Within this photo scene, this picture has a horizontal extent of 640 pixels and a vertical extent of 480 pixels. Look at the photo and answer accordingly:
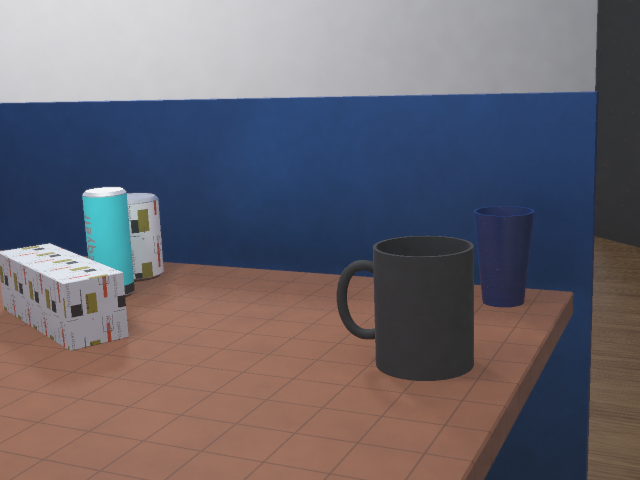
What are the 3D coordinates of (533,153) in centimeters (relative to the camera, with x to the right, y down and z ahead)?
(27.2, -11.0, 109.8)

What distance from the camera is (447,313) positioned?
29.56 inches

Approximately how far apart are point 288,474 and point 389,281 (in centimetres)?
21.9

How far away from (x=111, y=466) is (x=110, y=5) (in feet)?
11.458

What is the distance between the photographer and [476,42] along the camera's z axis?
4508mm

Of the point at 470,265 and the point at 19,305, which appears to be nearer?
the point at 470,265

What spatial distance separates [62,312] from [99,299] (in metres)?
0.039

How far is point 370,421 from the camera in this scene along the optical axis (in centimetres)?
68.1

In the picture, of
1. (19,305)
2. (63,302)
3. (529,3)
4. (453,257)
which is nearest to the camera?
(453,257)

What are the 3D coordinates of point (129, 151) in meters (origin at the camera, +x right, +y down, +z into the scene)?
(-0.299, -0.139, 1.355)

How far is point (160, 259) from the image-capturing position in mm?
1170

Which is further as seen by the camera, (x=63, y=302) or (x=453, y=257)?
(x=63, y=302)

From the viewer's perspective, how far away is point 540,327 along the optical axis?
897 mm

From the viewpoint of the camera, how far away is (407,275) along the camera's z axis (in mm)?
745

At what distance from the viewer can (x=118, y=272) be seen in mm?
900

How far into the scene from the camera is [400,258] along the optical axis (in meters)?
0.745

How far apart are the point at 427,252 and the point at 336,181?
1.352ft
